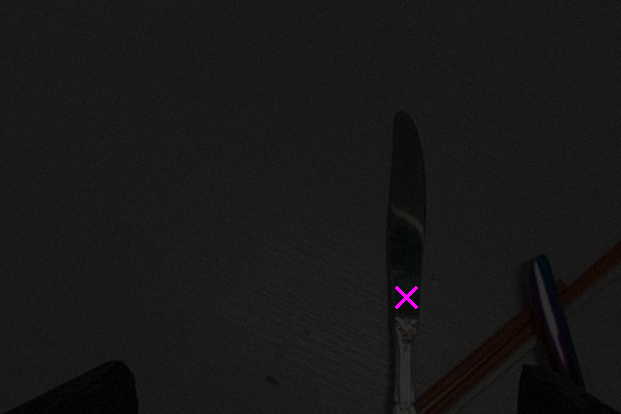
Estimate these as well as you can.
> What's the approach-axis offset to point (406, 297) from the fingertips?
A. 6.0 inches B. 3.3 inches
A. 6.0 inches
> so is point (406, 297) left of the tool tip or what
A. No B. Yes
A. No
